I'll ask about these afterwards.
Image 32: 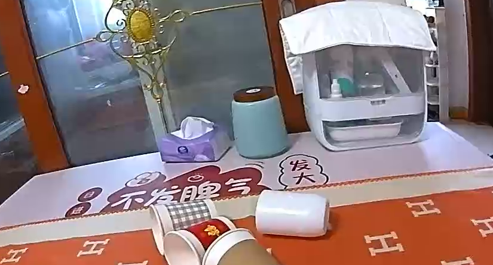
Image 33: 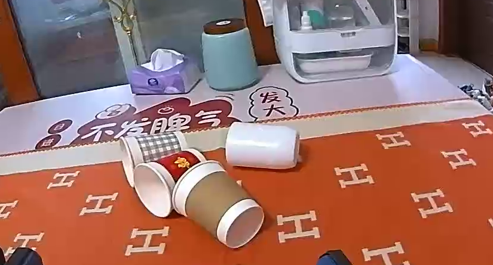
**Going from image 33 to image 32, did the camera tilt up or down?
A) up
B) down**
A)

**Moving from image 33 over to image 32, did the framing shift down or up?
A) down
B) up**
B)

